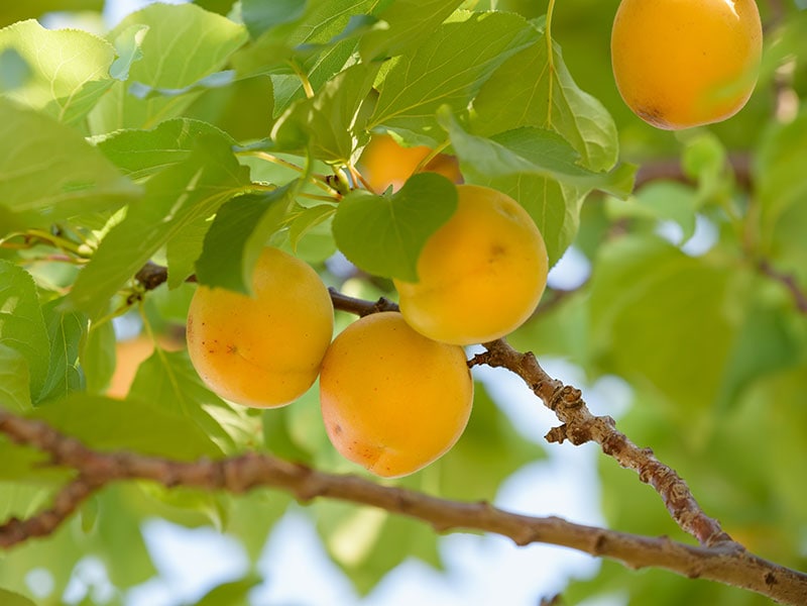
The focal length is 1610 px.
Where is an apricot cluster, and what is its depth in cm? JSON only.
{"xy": [377, 351], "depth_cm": 47.9}
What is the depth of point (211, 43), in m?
0.539
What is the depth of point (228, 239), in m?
0.452
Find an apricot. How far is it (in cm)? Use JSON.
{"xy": [392, 396], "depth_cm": 47.7}
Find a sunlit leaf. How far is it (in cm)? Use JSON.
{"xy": [158, 220], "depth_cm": 44.5}
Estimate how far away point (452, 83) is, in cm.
49.9
